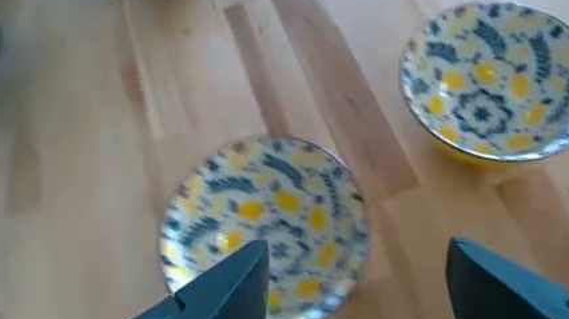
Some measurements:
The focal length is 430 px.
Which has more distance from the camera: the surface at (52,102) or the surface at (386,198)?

The surface at (52,102)

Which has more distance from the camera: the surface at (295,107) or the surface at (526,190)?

The surface at (295,107)

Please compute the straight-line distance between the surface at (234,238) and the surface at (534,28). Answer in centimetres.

~24.7 centimetres

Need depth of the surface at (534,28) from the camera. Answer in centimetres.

~28.0 centimetres

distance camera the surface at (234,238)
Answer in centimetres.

~29.1 centimetres

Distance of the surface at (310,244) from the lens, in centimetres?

~27.9 centimetres

